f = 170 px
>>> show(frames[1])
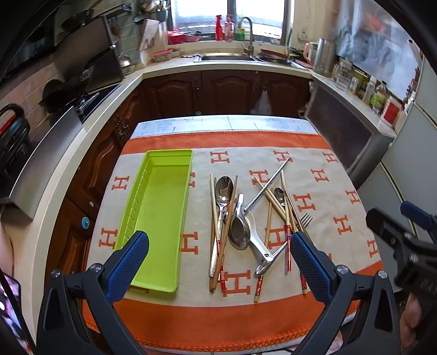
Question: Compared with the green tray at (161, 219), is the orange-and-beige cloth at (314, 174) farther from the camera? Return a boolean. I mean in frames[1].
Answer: True

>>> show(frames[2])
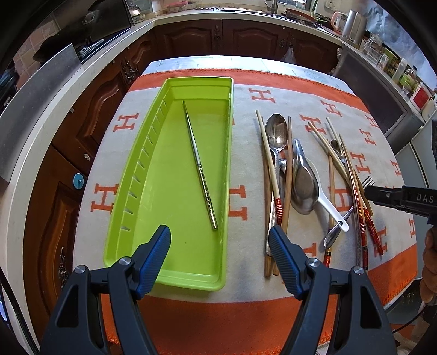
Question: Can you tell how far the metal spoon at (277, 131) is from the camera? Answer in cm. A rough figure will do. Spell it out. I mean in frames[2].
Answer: Twenty-three centimetres

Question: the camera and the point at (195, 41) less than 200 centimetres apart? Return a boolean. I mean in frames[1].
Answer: True

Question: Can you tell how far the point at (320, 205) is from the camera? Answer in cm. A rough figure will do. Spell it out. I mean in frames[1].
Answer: Thirty-four centimetres

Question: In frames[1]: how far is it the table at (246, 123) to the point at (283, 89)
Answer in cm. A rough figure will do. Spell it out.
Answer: Sixty-five centimetres

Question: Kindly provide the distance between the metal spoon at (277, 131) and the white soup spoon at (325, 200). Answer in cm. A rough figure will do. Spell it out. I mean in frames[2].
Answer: Twelve centimetres

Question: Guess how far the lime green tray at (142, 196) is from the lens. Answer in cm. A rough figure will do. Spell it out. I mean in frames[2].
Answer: Twenty centimetres

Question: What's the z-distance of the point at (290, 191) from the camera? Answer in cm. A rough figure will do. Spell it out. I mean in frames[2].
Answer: Nineteen centimetres

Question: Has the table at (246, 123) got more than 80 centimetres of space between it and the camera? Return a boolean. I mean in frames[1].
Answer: False

